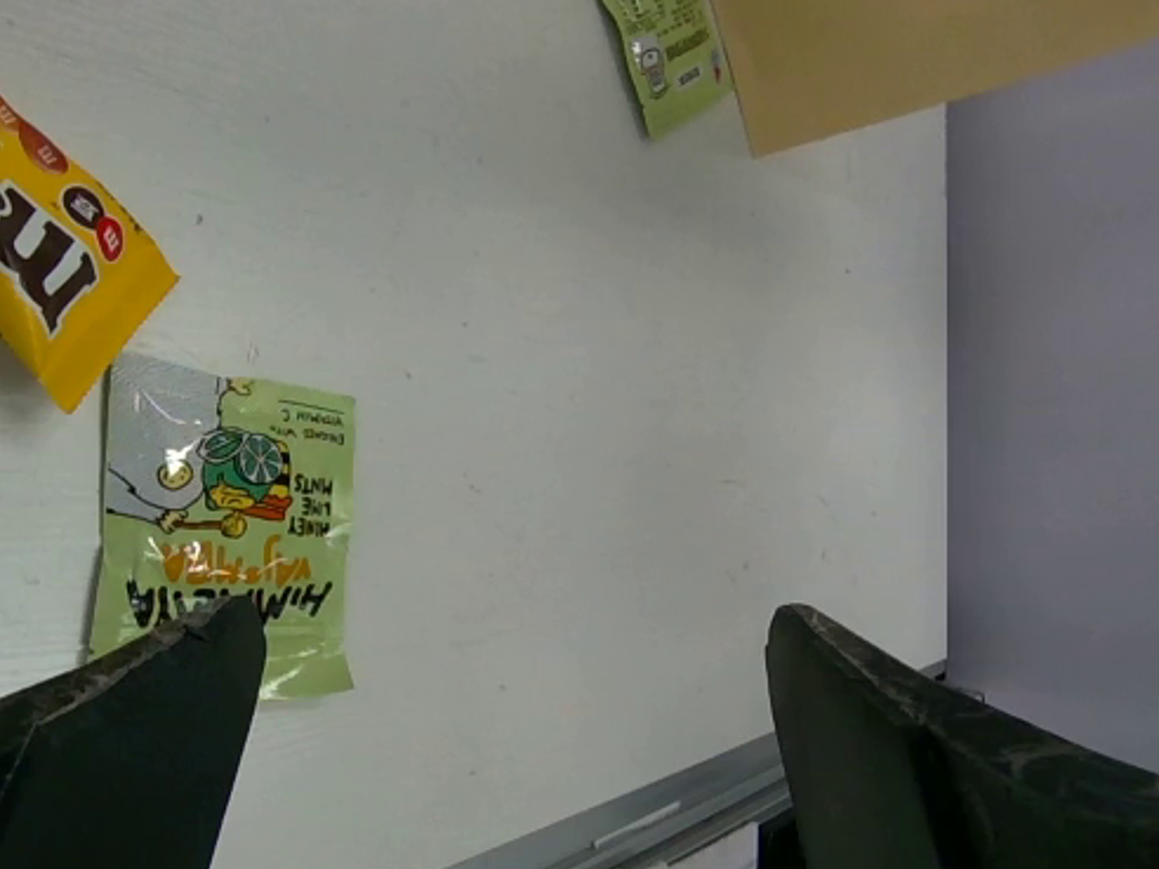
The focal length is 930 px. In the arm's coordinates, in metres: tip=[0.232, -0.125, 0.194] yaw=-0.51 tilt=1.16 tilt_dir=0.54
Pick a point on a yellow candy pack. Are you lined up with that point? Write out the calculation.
Yellow candy pack: at (24, 231)
Going straight down, the gripper lands at: (65, 588)
Gap right in the picture ≈ -0.023 m
Gap up in the picture ≈ 0.092 m
Picture right, in the arm's axes = (cos(yaw), sin(yaw)) = (cos(-0.51), sin(-0.51)) = (0.873, -0.488)
Picture up, in the arm's axes = (-sin(yaw), cos(yaw)) = (0.488, 0.873)
Move = gap right · picture right + gap up · picture up = -0.023 · (0.873, -0.488) + 0.092 · (0.488, 0.873) = (0.025, 0.092) m
Target = tip + move = (0.232, -0.125) + (0.025, 0.092) = (0.257, -0.033) m
Distance to move = √(0.025² + 0.092²) = 0.095 m
Lined up (within 0.02 m)? 0.095 ≥ 0.02, so no
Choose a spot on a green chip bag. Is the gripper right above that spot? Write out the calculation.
Green chip bag: at (227, 472)
Going straight down, the gripper lands at: (65, 588)
Gap right in the picture ≈ 0.046 m
Gap up in the picture ≈ 0.036 m
Picture right, in the arm's axes = (cos(yaw), sin(yaw)) = (cos(-0.51), sin(-0.51)) = (0.873, -0.488)
Picture up, in the arm's axes = (-sin(yaw), cos(yaw)) = (0.488, 0.873)
Move = gap right · picture right + gap up · picture up = 0.046 · (0.873, -0.488) + 0.036 · (0.488, 0.873) = (0.058, 0.009) m
Target = tip + move = (0.232, -0.125) + (0.058, 0.009) = (0.290, -0.116) m
Distance to move = √(0.058² + 0.009²) = 0.059 m
Lined up (within 0.02 m)? 0.059 ≥ 0.02, so no
